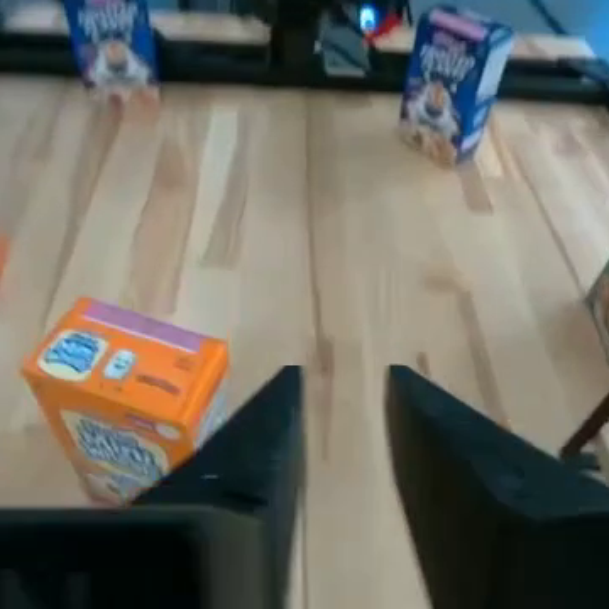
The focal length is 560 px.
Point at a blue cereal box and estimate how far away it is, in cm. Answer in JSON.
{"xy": [464, 41], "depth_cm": 45.7}
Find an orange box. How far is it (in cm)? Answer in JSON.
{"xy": [126, 373], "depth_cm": 21.1}
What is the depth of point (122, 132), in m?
0.534
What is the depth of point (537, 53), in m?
0.697
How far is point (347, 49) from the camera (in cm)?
61.8
